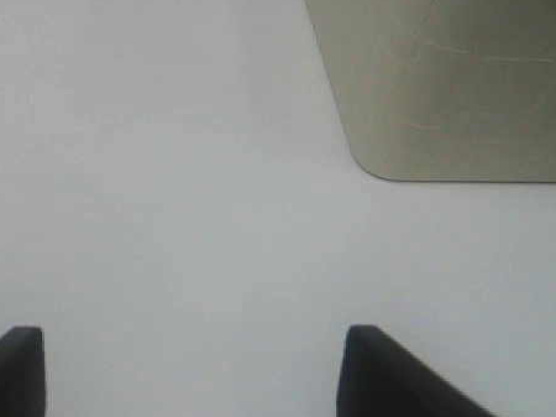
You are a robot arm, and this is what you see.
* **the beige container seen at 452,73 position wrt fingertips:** right 16.5 centimetres / up 1.5 centimetres / forward 28.2 centimetres
